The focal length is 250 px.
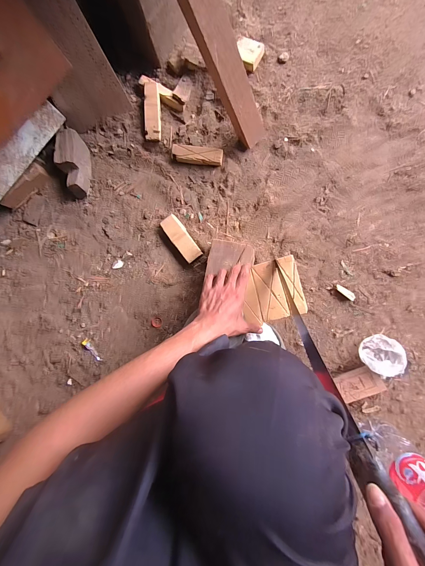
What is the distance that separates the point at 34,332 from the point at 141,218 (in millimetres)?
408

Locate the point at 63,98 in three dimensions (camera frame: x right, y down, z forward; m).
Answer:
(-0.338, -0.418, 0.561)

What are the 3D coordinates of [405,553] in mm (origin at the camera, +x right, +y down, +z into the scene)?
(163, 230, 210)

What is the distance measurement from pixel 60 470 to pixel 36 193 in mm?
668

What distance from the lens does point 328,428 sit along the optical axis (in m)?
0.162

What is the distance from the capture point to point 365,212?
60.6 centimetres

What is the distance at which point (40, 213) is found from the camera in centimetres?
63.9

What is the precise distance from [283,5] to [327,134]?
12.82 inches

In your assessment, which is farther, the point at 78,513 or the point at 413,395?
the point at 413,395

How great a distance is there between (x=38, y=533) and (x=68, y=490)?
3.0 cm

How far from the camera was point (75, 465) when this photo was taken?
0.638ft

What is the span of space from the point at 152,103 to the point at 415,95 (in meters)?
0.626

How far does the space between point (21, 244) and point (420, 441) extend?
111.6 centimetres

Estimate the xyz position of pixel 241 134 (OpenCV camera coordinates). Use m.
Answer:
(0.067, -0.345, 0.575)

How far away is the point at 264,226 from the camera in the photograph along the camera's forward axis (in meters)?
0.630

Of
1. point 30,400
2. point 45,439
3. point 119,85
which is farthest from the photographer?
point 30,400

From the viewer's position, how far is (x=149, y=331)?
649 mm

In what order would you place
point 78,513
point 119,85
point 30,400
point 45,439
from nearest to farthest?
1. point 78,513
2. point 45,439
3. point 119,85
4. point 30,400

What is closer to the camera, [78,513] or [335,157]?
[78,513]

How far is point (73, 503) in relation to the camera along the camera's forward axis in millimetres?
157

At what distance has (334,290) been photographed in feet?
2.012

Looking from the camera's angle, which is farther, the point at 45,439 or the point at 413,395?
the point at 413,395

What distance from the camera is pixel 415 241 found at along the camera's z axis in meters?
0.603
